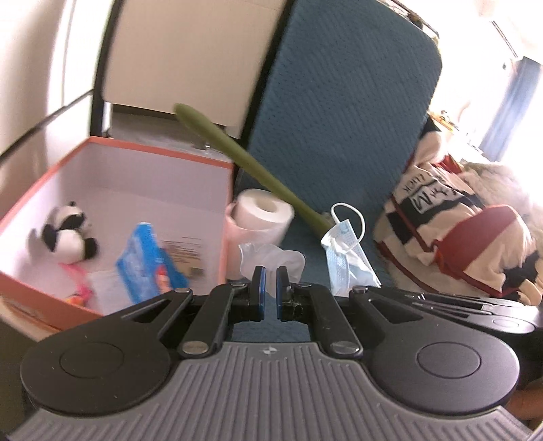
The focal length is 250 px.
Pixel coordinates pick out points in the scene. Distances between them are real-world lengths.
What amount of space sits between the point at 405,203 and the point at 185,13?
0.60 m

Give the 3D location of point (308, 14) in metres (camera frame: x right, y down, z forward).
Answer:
(0.062, -0.345, 0.337)

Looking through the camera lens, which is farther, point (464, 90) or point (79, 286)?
point (464, 90)

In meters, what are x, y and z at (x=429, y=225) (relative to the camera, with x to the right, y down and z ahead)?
(0.340, 0.026, 0.474)

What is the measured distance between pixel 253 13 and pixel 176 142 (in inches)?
55.74

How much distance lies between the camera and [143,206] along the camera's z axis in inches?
18.36

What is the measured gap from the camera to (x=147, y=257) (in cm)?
26.4

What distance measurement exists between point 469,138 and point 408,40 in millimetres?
2770

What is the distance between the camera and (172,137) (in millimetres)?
1653

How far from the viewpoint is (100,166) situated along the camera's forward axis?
431 millimetres

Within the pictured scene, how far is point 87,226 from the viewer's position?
0.37 m

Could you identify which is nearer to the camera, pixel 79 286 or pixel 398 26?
pixel 79 286

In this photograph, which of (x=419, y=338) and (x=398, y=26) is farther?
(x=398, y=26)

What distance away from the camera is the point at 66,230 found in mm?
296

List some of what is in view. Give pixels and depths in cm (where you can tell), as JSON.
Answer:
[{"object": "striped blanket", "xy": [468, 231], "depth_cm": 39.0}, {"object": "toilet roll", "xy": [261, 210], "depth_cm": 41.6}, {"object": "mask", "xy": [346, 258], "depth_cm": 22.3}, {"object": "crumpled clear plastic glove", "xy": [272, 260]}, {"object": "panda plush", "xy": [68, 234], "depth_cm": 29.5}, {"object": "orange-rimmed box", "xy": [160, 153], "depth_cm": 44.3}]

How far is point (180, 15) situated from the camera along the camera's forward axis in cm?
33.1

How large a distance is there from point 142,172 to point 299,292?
45.7cm

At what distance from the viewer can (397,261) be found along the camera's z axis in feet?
1.78
